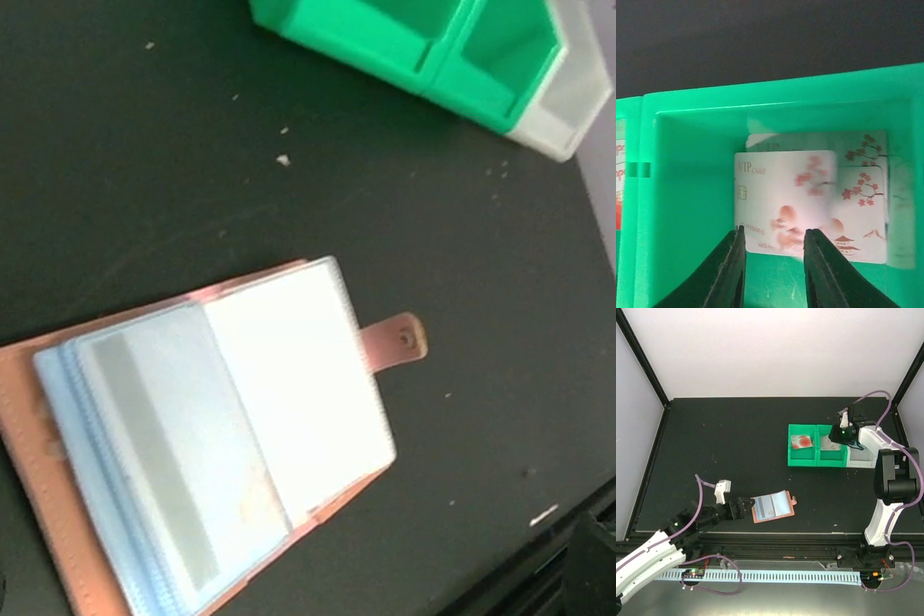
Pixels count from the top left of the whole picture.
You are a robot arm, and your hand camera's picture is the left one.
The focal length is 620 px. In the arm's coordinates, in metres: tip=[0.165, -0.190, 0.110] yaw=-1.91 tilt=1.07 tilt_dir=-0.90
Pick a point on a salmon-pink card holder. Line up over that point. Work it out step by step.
Salmon-pink card holder: pixel (202, 461)
Spot straight below the gripper: (11, 565)
Offset right in the image ≈ 0.054 m
Offset up in the image ≈ 0.035 m
Image right, in the arm's axes = (cos(yaw), sin(yaw)) = (cos(-1.91), sin(-1.91)) = (-0.333, -0.943)
Image up, in the arm's axes = (-sin(yaw), cos(yaw)) = (0.943, -0.333)
Move = offset right × image right + offset up × image up = 0.054 × (-0.333, -0.943) + 0.035 × (0.943, -0.333) = (0.015, -0.063) m
Goal = tip + move = (0.165, -0.190) + (0.015, -0.063) = (0.180, -0.253) m
Length of the move = √(0.015² + (-0.063)²) = 0.065 m
Lined up to begin with (within 0.02 m)? 0.065 ≥ 0.02, so no
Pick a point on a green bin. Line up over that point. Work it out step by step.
Green bin: pixel (404, 30)
Spot straight below the gripper: (11, 565)
Offset right in the image ≈ 0.144 m
Offset up in the image ≈ 0.276 m
Image right, in the arm's axes = (cos(yaw), sin(yaw)) = (cos(-1.91), sin(-1.91)) = (-0.333, -0.943)
Image up, in the arm's axes = (-sin(yaw), cos(yaw)) = (0.943, -0.333)
Move = offset right × image right + offset up × image up = 0.144 × (-0.333, -0.943) + 0.276 × (0.943, -0.333) = (0.212, -0.228) m
Goal = tip + move = (0.165, -0.190) + (0.212, -0.228) = (0.377, -0.418) m
Length of the move = √(0.212² + (-0.228)²) = 0.311 m
Lined up to begin with (within 0.02 m)? 0.311 ≥ 0.02, so no
